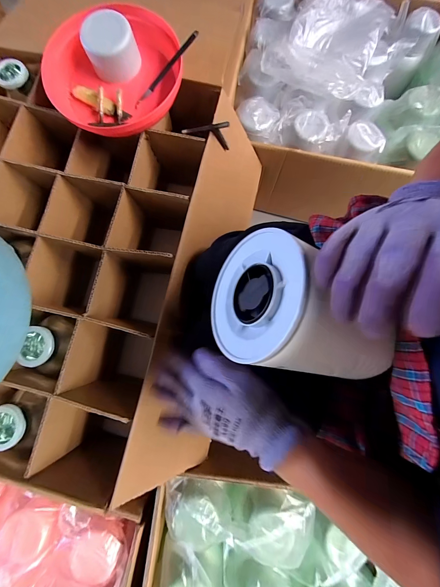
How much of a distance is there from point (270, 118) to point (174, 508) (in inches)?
32.84

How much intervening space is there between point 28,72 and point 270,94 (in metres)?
0.560

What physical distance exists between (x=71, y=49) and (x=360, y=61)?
63.9 cm

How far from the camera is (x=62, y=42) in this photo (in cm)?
40.4

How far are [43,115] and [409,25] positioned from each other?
1035 mm

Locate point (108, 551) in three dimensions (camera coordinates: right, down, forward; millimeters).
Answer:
(-192, 433, 486)

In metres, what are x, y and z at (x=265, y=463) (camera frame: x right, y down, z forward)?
(0.043, 0.160, 0.272)

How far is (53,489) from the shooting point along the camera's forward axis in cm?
36.8

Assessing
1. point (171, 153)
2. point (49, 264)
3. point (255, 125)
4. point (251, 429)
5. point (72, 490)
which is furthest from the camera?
point (255, 125)

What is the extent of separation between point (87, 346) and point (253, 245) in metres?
0.336

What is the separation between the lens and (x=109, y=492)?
39.1 centimetres

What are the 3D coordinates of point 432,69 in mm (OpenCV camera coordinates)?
(671, -715, 782)

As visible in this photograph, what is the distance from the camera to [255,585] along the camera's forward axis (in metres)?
0.493

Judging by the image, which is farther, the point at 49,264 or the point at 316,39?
the point at 316,39

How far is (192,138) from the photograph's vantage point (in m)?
0.437

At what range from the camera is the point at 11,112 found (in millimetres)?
502

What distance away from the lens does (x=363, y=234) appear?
0.595 ft

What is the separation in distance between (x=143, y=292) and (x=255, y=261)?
38.3cm

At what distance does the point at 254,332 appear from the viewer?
0.805ft

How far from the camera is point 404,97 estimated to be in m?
0.641

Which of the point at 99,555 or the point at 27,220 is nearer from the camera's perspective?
the point at 99,555

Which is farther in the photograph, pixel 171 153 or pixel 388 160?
pixel 388 160

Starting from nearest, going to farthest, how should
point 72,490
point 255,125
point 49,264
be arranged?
1. point 72,490
2. point 49,264
3. point 255,125
